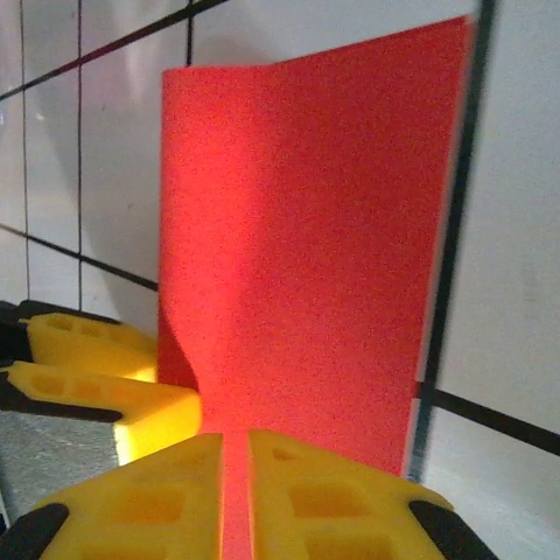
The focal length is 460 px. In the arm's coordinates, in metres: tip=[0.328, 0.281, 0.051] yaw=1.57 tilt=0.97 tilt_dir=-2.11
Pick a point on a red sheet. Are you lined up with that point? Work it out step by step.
Red sheet: pixel (306, 166)
Where the gripper would land if lowered straight down: (353, 415)
Error right in the image ≈ -0.012 m
Error up in the image ≈ 0.065 m
Image right, in the arm's axes = (cos(yaw), sin(yaw)) = (cos(1.57), sin(1.57)) = (0.001, 1.000)
Image up, in the arm's axes = (-sin(yaw), cos(yaw)) = (-1.000, 0.001)
Move = error right · image right + error up · image up = -0.012 · (0.001, 1.000) + 0.065 · (-1.000, 0.001) = (-0.065, -0.012) m
Target = tip + move = (0.328, 0.281) + (-0.065, -0.012) = (0.263, 0.269) m
Length of the move = √((-0.065)² + (-0.012)²) = 0.066 m
Lined up (within 0.02 m)? 0.066 ≥ 0.02, so no
